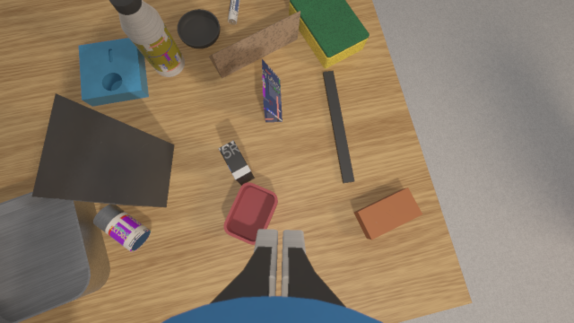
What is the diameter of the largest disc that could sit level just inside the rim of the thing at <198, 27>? Approximately 0.061 metres.
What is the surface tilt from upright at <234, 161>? Approximately 90°.
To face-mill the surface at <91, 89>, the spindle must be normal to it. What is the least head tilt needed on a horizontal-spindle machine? Approximately 90°.
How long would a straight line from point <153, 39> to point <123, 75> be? Approximately 0.093 metres.
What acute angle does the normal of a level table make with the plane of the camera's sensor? Approximately 78°.
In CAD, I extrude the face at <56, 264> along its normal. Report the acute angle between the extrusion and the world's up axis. Approximately 0°.
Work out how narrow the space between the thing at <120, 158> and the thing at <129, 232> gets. Approximately 0.008 metres.
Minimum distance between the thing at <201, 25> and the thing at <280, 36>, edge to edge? Approximately 0.012 metres.
